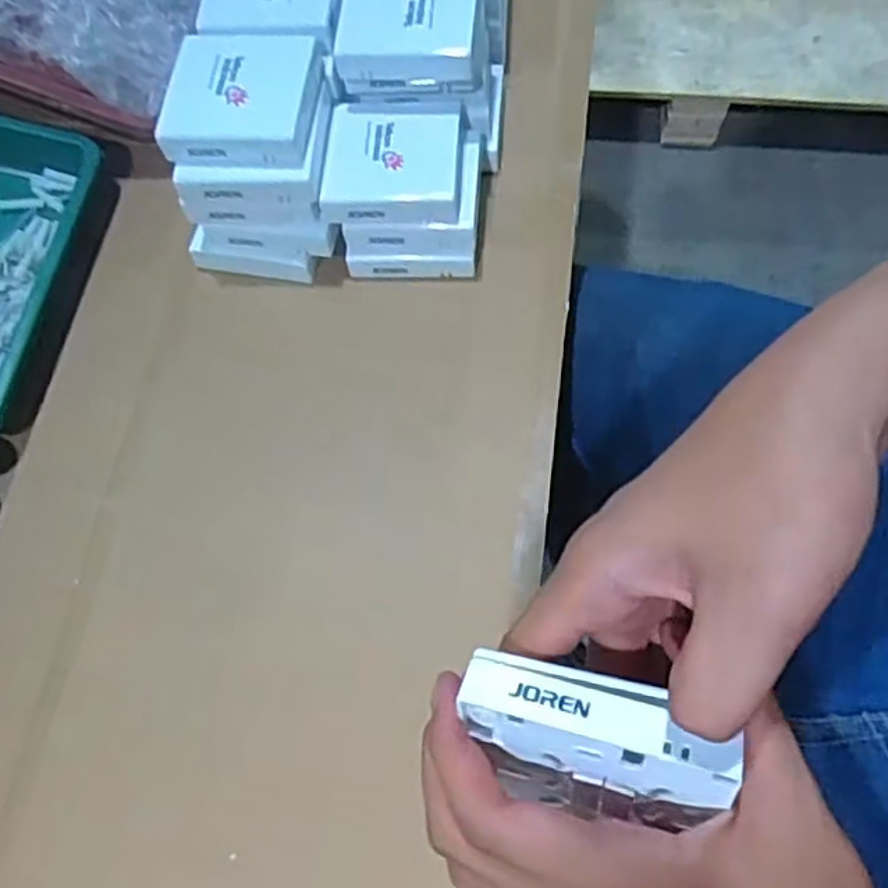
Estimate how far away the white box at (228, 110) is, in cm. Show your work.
Opposite edges: (163, 101), (317, 101)
Actual size: about 9.3 cm
Size in the image = 317 - 163 = 154 px
Focal length: about 780 px
Depth = focal length * actual size / size in the image = 780 * 9.3 / 154 = 47.1 cm
